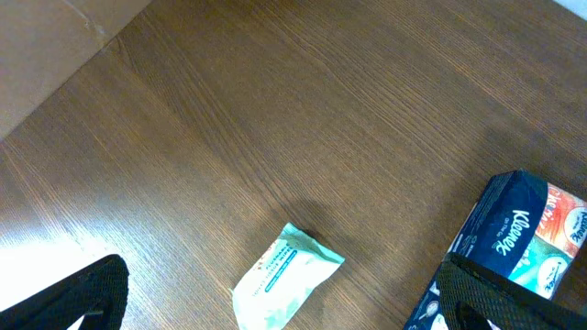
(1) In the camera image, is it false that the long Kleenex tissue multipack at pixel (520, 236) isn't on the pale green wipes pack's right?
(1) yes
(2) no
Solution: (1) yes
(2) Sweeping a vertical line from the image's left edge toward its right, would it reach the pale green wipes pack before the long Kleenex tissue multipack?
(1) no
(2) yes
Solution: (2) yes
